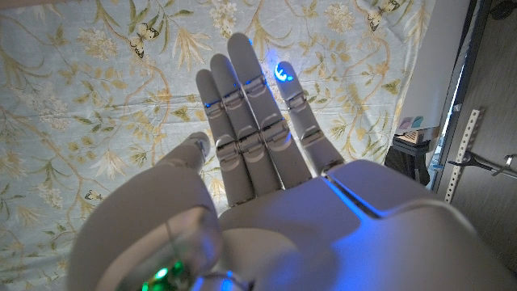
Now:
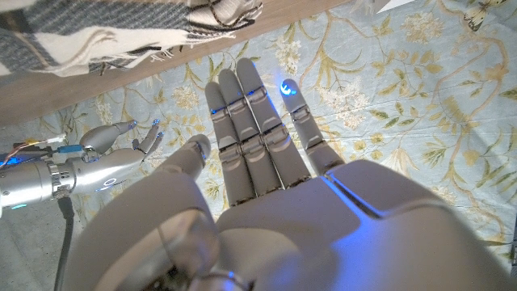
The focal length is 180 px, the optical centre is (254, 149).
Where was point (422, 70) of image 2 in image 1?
[337, 57]
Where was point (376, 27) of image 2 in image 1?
[305, 7]
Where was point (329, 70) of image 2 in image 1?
[263, 42]
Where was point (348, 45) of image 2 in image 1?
[281, 20]
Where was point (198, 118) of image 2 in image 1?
[117, 72]
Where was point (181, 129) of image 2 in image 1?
[94, 84]
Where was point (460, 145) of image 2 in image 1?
[355, 124]
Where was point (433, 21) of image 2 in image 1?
[348, 14]
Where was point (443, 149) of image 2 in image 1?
[344, 125]
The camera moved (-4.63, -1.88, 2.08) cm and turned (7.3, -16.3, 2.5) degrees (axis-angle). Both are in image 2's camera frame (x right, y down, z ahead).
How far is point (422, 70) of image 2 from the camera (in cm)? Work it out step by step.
In image 1: (337, 57)
Lens distortion: small, but non-square pixels can throw off triangulation
Depth ~ 46.9 cm
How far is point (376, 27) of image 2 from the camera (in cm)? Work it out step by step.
In image 1: (305, 7)
Lens distortion: small, but non-square pixels can throw off triangulation
Depth ~ 46.4 cm
